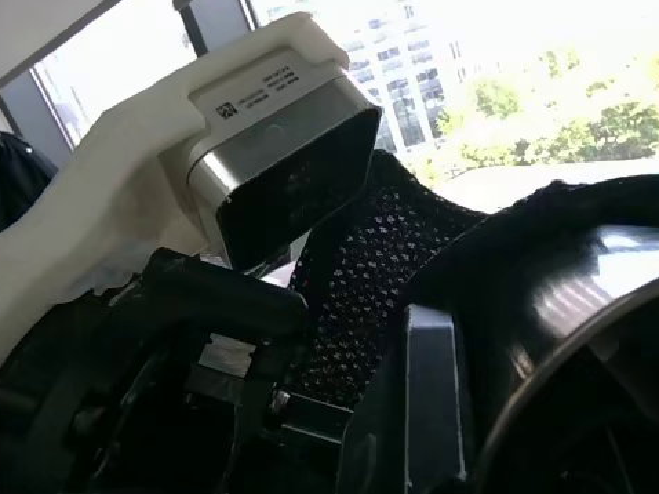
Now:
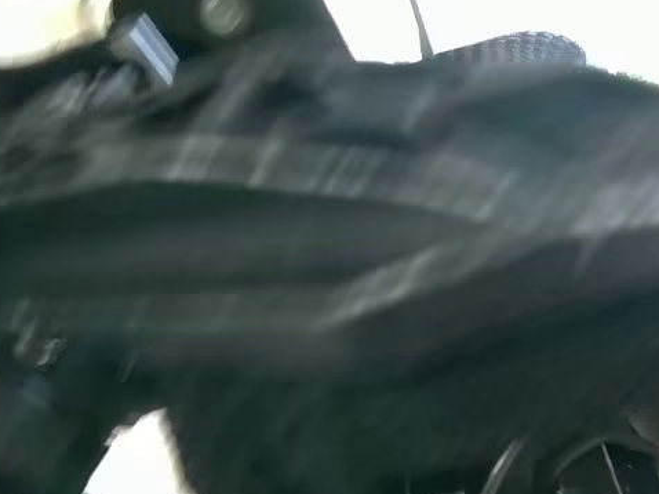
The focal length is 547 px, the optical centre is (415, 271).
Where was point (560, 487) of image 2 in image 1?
on the gripper
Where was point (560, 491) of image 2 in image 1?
on the gripper
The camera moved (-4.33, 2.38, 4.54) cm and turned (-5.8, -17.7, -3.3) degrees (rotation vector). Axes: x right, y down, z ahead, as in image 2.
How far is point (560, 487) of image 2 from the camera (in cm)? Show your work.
Same point in image 1: it moves with the camera, so can't triangulate
Estimated depth ≈ 6.8 cm
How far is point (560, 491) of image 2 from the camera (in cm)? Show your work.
Same point in image 1: it moves with the camera, so can't triangulate
Estimated depth ≈ 6.9 cm
